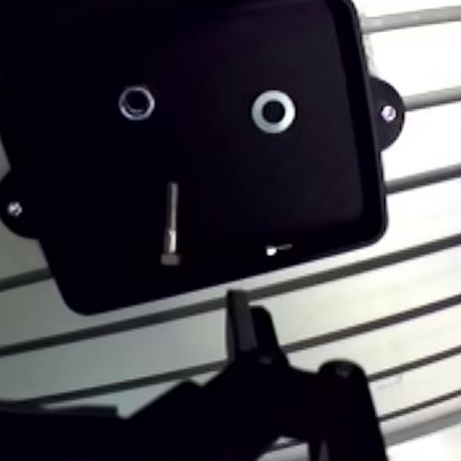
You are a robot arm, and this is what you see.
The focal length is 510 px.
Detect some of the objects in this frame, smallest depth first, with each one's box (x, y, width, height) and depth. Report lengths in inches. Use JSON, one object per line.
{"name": "silver metal washer", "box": [118, 86, 37, 35], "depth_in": 10.2}
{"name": "silver metal washer", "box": [252, 90, 43, 44], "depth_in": 10.4}
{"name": "silver metal bolt", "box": [162, 183, 19, 83], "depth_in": 11.3}

